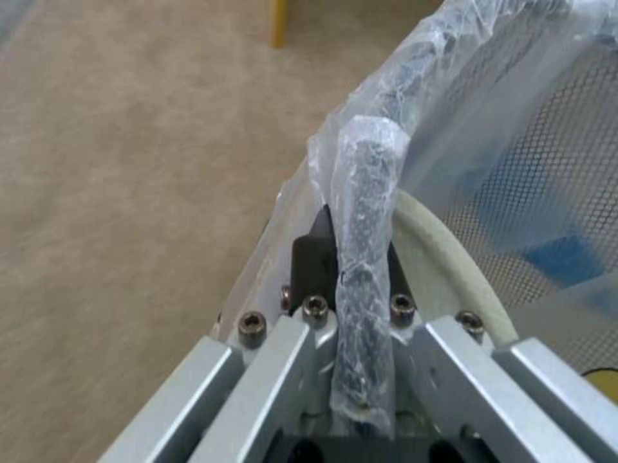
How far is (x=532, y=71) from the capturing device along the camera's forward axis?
0.449ft

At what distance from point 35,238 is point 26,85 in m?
0.303

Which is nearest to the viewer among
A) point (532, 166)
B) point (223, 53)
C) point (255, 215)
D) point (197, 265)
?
point (532, 166)

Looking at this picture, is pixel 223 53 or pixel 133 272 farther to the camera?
pixel 223 53

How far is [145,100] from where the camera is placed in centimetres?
61.2

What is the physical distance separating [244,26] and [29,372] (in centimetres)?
72.4

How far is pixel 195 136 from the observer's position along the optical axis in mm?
583

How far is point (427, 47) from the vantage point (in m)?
0.111

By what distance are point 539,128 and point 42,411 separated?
1.557ft

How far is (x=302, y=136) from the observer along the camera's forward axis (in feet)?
2.056

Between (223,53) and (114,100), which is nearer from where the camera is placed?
(114,100)

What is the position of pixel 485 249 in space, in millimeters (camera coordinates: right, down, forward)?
(117, 9, 205)

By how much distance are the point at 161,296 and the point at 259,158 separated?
25.6 cm

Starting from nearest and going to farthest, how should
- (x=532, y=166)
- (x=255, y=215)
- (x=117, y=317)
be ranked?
(x=532, y=166) < (x=117, y=317) < (x=255, y=215)

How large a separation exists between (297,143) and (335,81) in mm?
207

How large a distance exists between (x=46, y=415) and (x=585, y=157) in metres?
0.486

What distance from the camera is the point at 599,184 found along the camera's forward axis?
0.526ft

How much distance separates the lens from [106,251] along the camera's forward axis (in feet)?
1.424

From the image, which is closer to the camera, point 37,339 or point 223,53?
point 37,339

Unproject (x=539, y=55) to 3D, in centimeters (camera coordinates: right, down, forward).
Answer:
(9.8, -5.6, 13.2)

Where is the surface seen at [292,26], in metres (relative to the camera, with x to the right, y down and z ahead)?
(-0.041, -0.426, 0.865)

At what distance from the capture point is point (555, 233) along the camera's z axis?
0.601 ft

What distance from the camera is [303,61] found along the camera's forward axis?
776 mm
